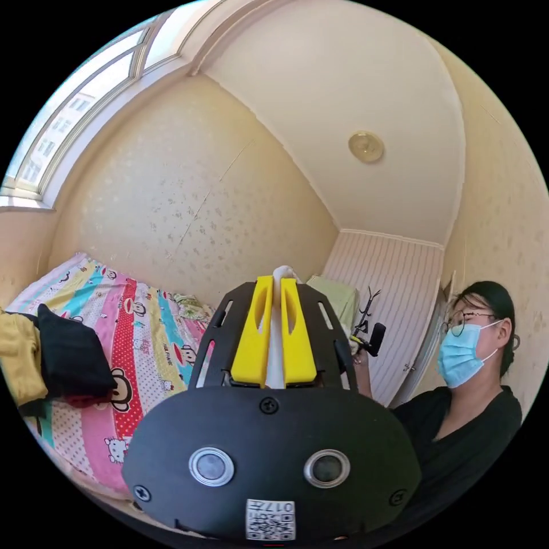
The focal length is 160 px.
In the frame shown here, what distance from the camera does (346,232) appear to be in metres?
3.43

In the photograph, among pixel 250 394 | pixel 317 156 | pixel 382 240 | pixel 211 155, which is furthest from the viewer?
pixel 382 240

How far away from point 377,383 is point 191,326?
2.96m

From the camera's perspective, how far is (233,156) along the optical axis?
1.60 m

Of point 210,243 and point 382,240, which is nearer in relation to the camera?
point 210,243

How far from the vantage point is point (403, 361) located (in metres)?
1.99

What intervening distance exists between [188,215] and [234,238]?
25.41 inches

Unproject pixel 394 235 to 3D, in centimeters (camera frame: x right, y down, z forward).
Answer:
(245.8, -92.4, 273.9)

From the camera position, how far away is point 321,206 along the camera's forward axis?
9.527 feet

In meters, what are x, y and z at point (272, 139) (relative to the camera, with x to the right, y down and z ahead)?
(-0.053, -2.067, 1.829)

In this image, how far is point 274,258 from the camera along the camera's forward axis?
251.9 centimetres

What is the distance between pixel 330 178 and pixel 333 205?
2.309 ft

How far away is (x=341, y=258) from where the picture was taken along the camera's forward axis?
328.8cm

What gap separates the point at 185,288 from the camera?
1742mm

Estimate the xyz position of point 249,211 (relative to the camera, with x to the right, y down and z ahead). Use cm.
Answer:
(-34.9, -90.4, 200.1)

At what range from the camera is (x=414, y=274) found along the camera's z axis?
7.619 feet

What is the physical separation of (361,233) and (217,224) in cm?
297.6

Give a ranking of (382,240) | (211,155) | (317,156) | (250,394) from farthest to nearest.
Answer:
(382,240) → (317,156) → (211,155) → (250,394)

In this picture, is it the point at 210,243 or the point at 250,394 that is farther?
the point at 210,243

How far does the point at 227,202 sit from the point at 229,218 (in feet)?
0.68

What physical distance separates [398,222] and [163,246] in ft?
12.02

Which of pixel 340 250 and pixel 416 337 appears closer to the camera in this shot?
pixel 416 337

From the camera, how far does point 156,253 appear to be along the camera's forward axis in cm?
143.7
